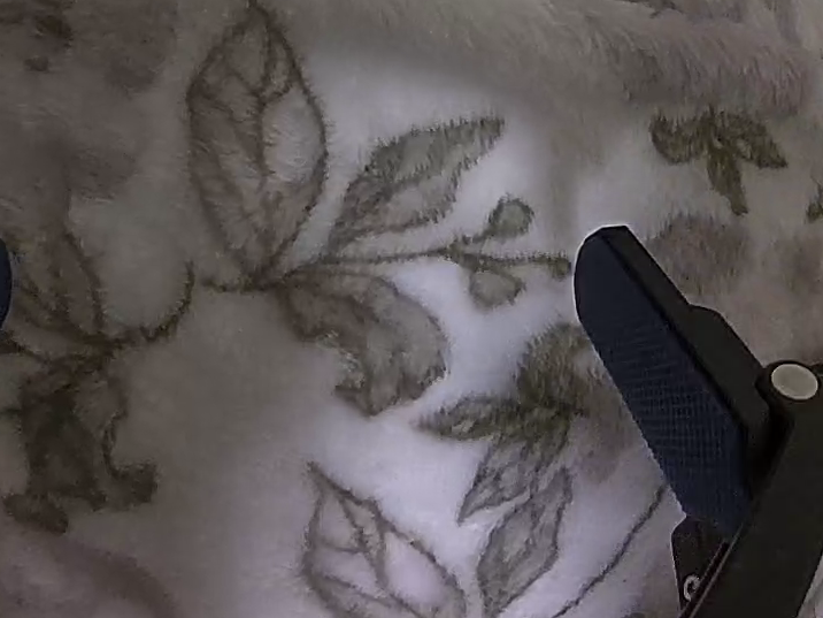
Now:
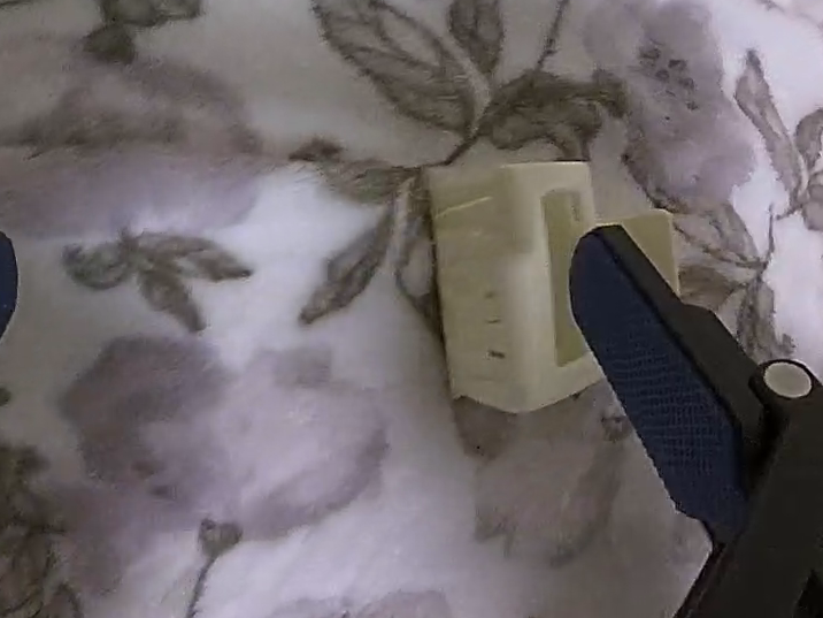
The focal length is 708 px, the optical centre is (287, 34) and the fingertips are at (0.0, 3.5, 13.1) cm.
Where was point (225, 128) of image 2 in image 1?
[777, 20]
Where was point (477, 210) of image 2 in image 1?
out of view
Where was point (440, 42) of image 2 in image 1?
out of view
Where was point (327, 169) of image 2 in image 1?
out of view
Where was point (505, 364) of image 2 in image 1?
out of view
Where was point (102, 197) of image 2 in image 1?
[705, 68]
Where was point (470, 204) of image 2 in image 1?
out of view
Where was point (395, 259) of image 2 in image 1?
out of view
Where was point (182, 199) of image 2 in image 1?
[764, 84]
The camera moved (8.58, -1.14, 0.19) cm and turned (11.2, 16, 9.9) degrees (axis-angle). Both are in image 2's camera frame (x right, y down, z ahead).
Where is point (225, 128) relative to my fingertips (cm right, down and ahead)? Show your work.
Same point in image 1: (777, 20)
Lens distortion: too large to triangulate
Depth ≈ 15.8 cm
Right of the camera = (x − centre x) × depth ÷ focal length = (225 − 287) × 15.8 ÷ 708 = -1.4 cm
Down from the camera = (y − centre y) × depth ÷ focal length = (128 − 34) × 15.8 ÷ 708 = 2.1 cm
From the fingertips = (right, down, depth) − fingertips = (-1.4, 2.1, 15.8) − (0.0, 3.5, 13.1) = (-1.4, -1.4, 2.7) cm
If I closed now, would that point be between the fingertips? no
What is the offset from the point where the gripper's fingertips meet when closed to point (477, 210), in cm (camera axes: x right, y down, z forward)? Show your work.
Same point in image 1: out of view, so can't triangulate
Depth ≈ 14.0 cm
Right of the camera ≈ 3.9 cm
Down from the camera ≈ 3.6 cm
From the fingertips = (right, down, depth) − fingertips = (3.9, 3.6, 14.0) − (0.0, 3.5, 13.1) = (3.9, 0.1, 0.9) cm
If I closed now, would that point be between the fingertips? maybe
